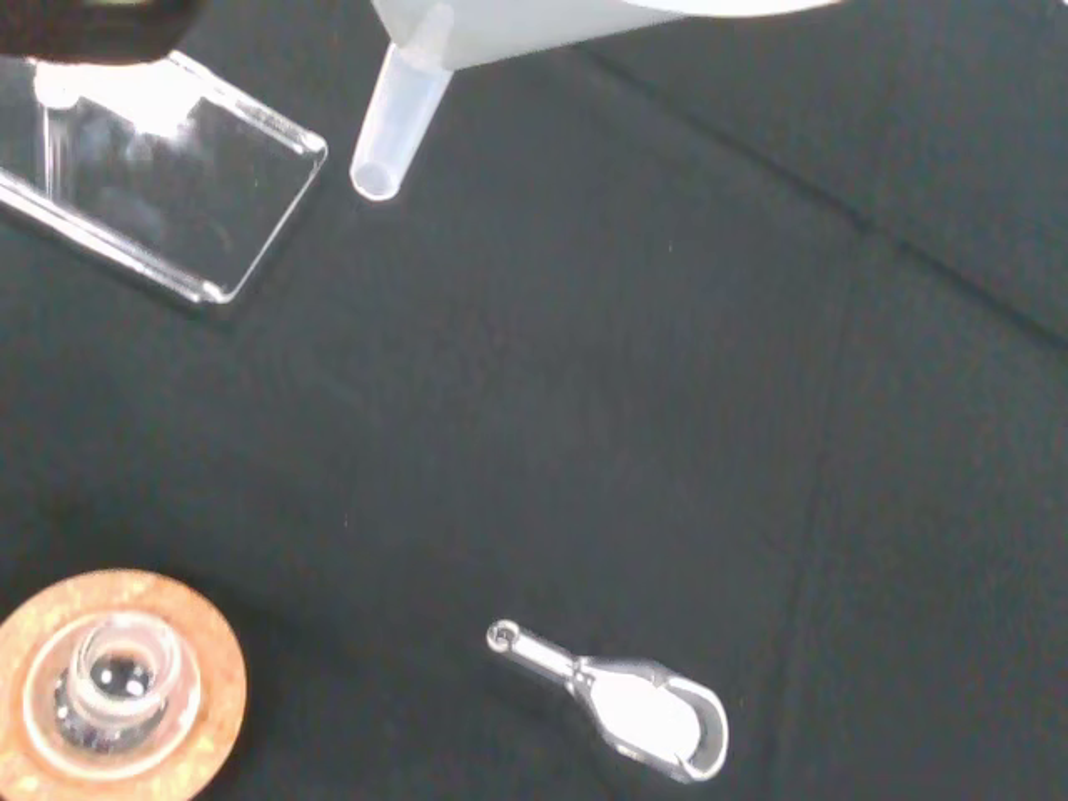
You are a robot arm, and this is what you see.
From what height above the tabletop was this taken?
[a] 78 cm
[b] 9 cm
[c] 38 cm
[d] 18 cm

c

